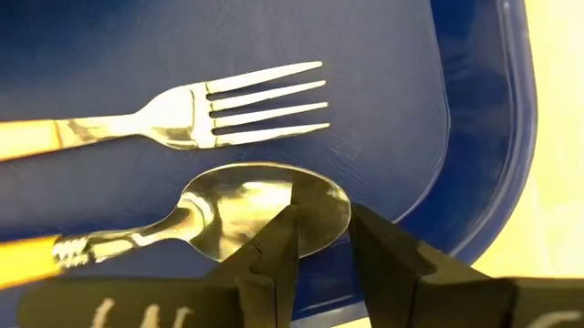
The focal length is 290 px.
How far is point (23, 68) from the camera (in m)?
0.104
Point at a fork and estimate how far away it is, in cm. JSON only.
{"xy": [175, 121], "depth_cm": 10.8}
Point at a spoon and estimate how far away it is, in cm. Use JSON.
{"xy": [238, 195], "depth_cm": 11.0}
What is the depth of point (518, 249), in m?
0.133
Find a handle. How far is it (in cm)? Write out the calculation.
Location: (29, 263)
Edge pixels: (26, 239), (31, 281)
Apparent size = sqrt((31 - 26)^2 + (281 - 239)^2) = 42 px
Real size: about 1.5 cm
Depth = focal length * real size / apparent size = 290 * 1.5 / 42 = 10.4 cm
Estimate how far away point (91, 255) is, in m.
0.107
